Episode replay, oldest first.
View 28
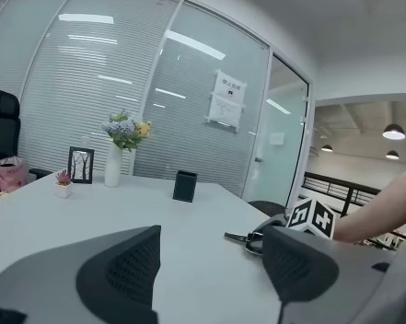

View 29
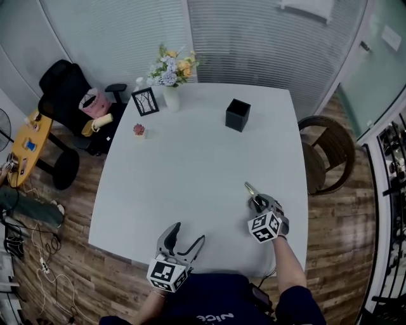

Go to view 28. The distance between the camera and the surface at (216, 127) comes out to 3.9 ft.
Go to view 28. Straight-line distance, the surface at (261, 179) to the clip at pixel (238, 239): 4.5 ft.
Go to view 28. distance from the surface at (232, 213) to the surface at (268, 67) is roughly 5.2 ft
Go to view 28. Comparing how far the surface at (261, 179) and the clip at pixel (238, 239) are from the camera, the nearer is the clip at pixel (238, 239).
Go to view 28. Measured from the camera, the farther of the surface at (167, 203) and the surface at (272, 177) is the surface at (272, 177).
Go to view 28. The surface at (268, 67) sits 4.2 ft from the camera.
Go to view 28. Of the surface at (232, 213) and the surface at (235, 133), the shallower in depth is the surface at (232, 213).
